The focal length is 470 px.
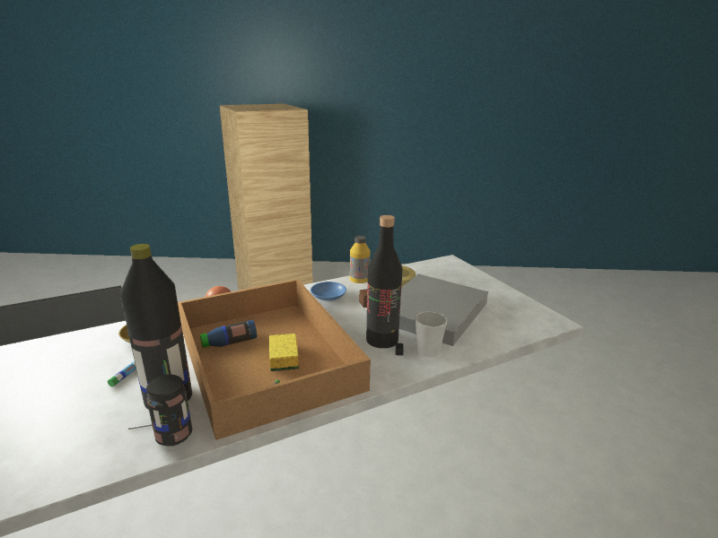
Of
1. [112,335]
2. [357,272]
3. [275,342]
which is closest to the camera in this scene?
[275,342]

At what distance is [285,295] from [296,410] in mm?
410

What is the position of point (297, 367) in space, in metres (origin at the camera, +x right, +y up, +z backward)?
(-0.129, -0.207, -0.980)

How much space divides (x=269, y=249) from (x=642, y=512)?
2.164 metres

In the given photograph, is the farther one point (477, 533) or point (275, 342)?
point (477, 533)

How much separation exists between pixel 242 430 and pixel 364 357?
25.7 centimetres

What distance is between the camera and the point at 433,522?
1619 mm

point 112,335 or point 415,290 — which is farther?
point 415,290

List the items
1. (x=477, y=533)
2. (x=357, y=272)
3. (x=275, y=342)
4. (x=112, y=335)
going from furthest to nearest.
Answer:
(x=477, y=533) > (x=357, y=272) > (x=112, y=335) > (x=275, y=342)

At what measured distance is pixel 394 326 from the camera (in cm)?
104.9

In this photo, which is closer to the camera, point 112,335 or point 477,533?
point 112,335

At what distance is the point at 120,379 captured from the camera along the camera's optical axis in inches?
36.78

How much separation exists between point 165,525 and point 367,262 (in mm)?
1156

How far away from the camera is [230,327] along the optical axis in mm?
1048

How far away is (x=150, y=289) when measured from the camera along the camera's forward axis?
0.772m

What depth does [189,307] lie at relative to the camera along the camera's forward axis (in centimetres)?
110.3

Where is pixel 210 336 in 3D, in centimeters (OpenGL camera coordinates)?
(-32.9, -15.0, -102.9)

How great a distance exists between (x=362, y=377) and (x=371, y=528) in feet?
3.185

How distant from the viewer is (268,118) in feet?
8.257

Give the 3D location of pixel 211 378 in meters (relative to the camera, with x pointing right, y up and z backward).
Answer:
(-0.301, -0.224, -0.948)

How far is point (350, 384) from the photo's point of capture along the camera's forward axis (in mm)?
895

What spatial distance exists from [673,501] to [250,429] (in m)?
1.710

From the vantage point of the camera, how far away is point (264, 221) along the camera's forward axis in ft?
8.936
